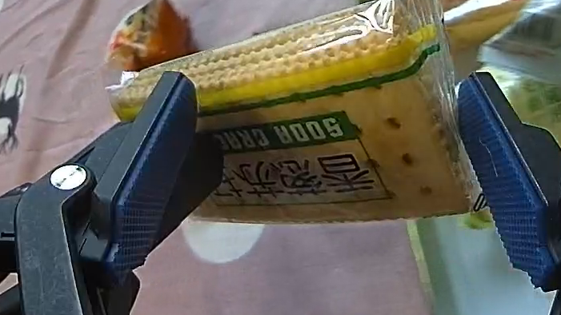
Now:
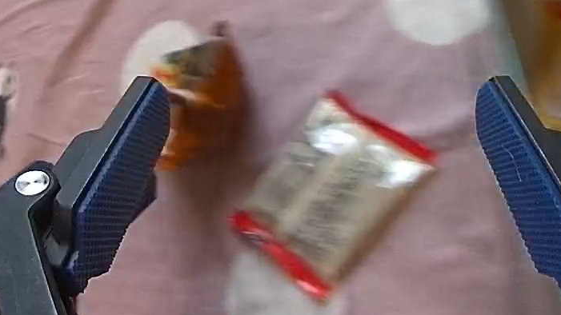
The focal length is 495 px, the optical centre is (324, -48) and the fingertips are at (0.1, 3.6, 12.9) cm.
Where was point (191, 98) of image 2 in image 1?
[142, 49]
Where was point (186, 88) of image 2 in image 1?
[139, 42]
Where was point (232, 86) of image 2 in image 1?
[174, 37]
